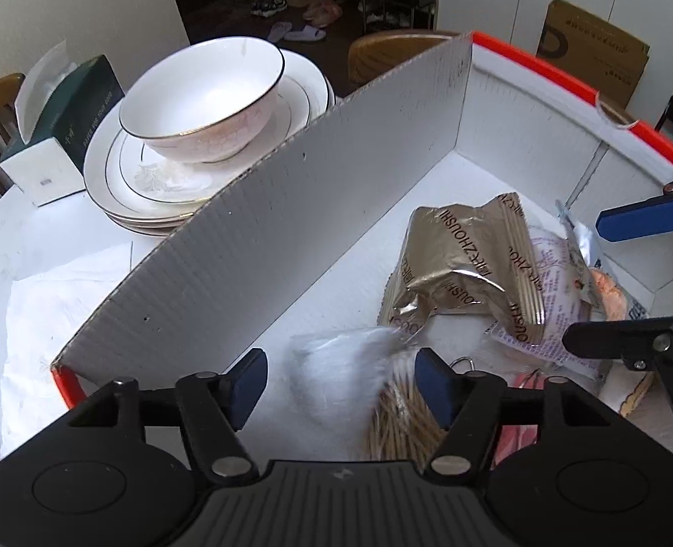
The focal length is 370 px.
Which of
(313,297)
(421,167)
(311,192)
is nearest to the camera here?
(311,192)

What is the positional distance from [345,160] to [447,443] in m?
0.145

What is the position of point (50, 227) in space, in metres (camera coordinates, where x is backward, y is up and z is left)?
(-0.281, 0.042, 0.275)

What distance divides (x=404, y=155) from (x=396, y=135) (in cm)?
2.4

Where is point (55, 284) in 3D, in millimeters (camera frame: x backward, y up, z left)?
(-249, -10, 235)

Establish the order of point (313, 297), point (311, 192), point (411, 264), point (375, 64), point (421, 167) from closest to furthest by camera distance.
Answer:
point (311, 192), point (411, 264), point (313, 297), point (421, 167), point (375, 64)

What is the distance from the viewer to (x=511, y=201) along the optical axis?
205 millimetres

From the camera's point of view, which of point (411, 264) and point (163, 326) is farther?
point (411, 264)

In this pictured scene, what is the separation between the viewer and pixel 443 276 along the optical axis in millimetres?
179

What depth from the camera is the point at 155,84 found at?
0.223 metres

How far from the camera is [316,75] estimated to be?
0.263 meters

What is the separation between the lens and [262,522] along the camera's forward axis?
4.7 centimetres

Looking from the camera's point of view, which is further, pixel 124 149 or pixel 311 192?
pixel 124 149

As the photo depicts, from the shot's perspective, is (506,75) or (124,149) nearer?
(506,75)

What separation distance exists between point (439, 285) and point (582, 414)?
115 mm

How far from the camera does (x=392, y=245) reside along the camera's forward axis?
24.1 centimetres

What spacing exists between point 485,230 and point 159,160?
0.235 metres

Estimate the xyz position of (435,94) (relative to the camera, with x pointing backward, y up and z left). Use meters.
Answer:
(-0.203, 0.108, -0.060)

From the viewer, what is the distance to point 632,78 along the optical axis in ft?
3.145

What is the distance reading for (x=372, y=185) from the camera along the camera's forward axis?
21.4 centimetres

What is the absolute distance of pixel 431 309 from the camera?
0.654 ft

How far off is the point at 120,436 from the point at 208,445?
1.9 centimetres

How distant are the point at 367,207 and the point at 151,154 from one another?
0.577ft
